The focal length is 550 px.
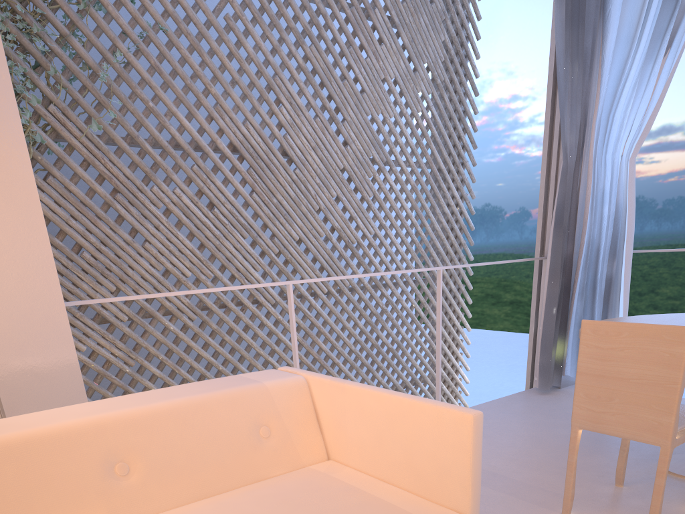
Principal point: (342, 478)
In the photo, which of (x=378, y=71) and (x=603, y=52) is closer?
(x=603, y=52)

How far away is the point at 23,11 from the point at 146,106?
0.56 m

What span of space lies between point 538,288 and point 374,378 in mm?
2022

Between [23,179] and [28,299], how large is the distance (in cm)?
20

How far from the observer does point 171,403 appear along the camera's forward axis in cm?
86

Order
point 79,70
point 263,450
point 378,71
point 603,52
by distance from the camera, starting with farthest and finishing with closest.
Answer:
point 378,71, point 79,70, point 603,52, point 263,450

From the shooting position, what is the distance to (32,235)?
3.25 ft

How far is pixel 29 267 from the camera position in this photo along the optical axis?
1002mm

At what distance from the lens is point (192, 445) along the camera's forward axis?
34.2 inches

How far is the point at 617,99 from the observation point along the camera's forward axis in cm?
175

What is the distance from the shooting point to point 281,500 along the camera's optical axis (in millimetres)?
822

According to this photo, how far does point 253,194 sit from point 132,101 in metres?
0.69

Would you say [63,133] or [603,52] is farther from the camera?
[63,133]

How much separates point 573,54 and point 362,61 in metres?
2.05

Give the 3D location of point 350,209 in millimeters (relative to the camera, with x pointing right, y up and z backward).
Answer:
(53, 1694, -3473)

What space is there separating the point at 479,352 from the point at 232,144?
824 cm

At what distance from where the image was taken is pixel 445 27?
378cm

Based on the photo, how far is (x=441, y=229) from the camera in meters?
4.28

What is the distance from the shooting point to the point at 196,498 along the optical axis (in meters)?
0.87

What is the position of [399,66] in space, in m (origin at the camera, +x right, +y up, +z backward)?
(0.36, 2.59, -3.46)

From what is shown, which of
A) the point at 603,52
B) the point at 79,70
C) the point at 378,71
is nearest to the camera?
the point at 603,52

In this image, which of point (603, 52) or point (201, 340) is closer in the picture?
point (603, 52)

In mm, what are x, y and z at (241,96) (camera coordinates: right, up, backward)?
(-526, 1995, -2878)
